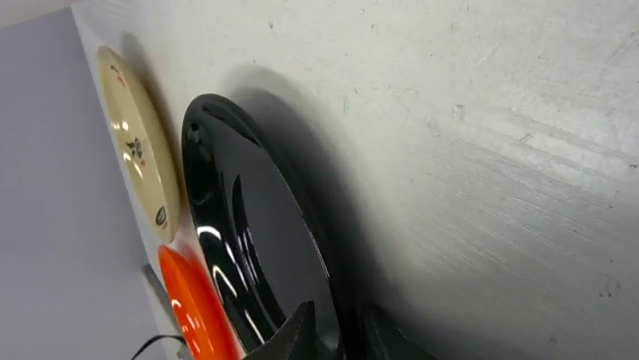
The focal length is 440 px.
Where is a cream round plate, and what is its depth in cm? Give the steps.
Location: (149, 136)
Edges: (108, 48), (174, 235)
Size in pixels = √((174 − 108)² + (235 − 48)²) = 198 px
Actual size ≈ 13.7 cm
Distance from the camera = focal length × actual size ÷ size in pixels = 440 × 13.7 ÷ 198 = 30.4 cm
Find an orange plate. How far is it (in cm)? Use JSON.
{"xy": [199, 313], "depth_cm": 34.6}
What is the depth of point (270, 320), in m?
0.22
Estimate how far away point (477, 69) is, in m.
0.09
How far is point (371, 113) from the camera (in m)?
0.12
